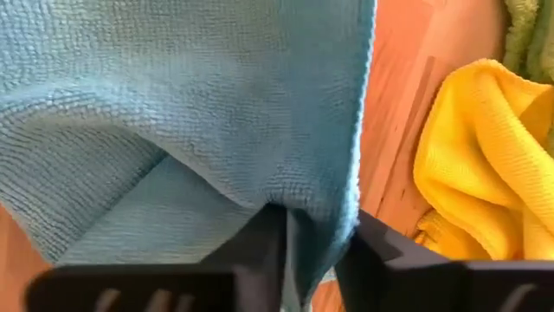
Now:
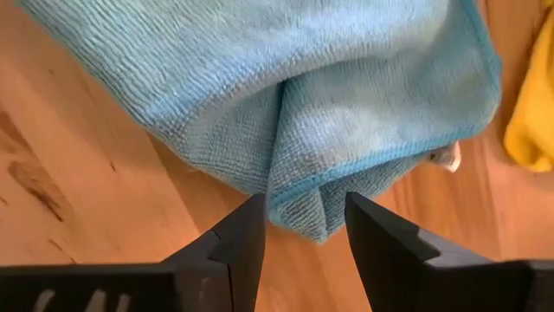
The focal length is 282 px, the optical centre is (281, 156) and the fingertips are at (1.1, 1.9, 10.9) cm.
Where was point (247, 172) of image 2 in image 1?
[53, 224]
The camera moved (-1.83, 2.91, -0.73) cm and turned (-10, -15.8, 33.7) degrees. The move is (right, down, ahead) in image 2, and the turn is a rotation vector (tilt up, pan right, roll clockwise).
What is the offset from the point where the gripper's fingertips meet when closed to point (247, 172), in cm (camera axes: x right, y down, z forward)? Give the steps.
Match in image 1: (53, 224)
Lens distortion: small
Corrected for the turn = (53, 224) rotated by (10, 15.8, -33.7) degrees = (211, 244)
Shift in y = 244 - 172 = 72 px
Pixels from centre = 244 - 156 = 88 px
Depth = (focal length × move down - pixels from centre × move ahead) / shift = (282 × 2.91 - 88 × (-0.73)) / 72 = (820.62 - (-64.24)) / 72 = 884.86 / 72 = 12.3 cm
Right of the camera = (x - centre x) × depth / focal length = (247 - 281) × 12.3 / 282 = -1.5 cm
Down from the camera = (y - centre y) × depth / focal length = (172 - 156) × 12.3 / 282 = 0.7 cm
From the fingertips = (right, down, depth) - fingertips = (-1.5, 0.7, 12.3) - (1.1, 1.9, 10.9) = (-2.6, -1.2, 1.4) cm
Between the fingers? no
